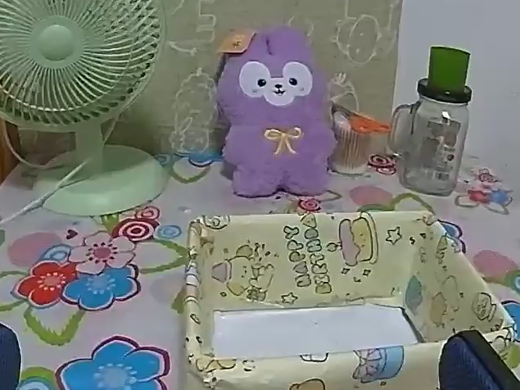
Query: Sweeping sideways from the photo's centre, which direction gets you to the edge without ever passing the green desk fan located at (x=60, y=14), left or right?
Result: Right.
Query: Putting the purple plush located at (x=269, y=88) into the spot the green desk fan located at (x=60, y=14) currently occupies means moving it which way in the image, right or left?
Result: Left.
